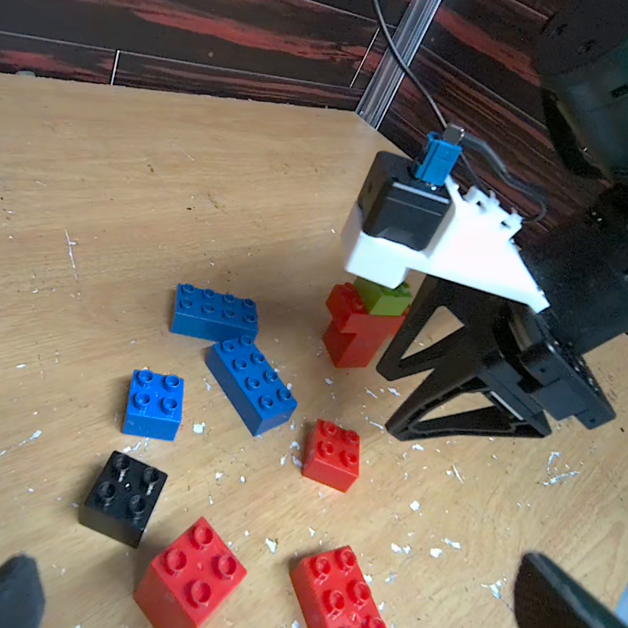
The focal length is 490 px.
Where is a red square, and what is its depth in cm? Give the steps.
Position in the image: (333, 445)
Edges: (324, 483), (344, 430)
Size in the image = √((344 − 324)² + (483 − 430)²) = 57 px
Real size ≈ 3.4 cm
Distance = focal length × real size ÷ size in the image = 490 × 3.4 ÷ 57 = 29.2 cm
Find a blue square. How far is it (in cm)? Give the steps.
Position in the image: (156, 391)
Edges: (127, 400), (182, 409)
Size in the image = √((182 − 127)² + (409 − 400)²) = 56 px
Real size ≈ 3.2 cm
Distance = focal length × real size ÷ size in the image = 490 × 3.2 ÷ 56 = 28.0 cm
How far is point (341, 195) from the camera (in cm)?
63.0
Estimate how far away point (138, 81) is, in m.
0.642
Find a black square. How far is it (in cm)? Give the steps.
Position in the image: (127, 490)
Edges: (93, 484), (152, 511)
Size in the image = √((152 − 93)² + (511 − 484)²) = 65 px
Real size ≈ 3.1 cm
Distance = focal length × real size ÷ size in the image = 490 × 3.1 ÷ 65 = 23.4 cm
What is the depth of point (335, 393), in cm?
37.2
